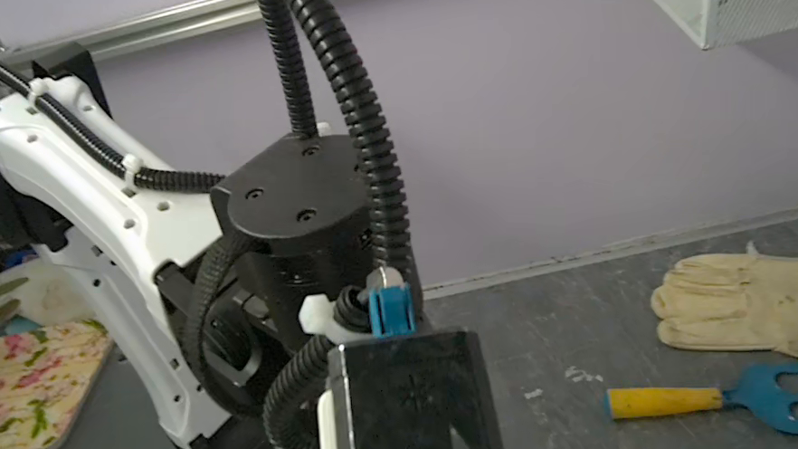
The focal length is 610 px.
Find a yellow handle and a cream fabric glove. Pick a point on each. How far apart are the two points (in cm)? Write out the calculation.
Yellow handle: pixel (629, 400), depth ≈ 57.8 cm
Cream fabric glove: pixel (731, 302), depth ≈ 64.5 cm
Offset in the image plane ≈ 15.3 cm
Depth offset = 64.5 - 57.8 = 6.7 cm
Total distance = sqrt(offset in the image plane^2 + depth offset^2) = sqrt(15.3^2 + 6.7^2) = 16.7 cm
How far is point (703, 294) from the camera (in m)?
0.66
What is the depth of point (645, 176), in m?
0.76
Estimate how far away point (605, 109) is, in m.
0.71
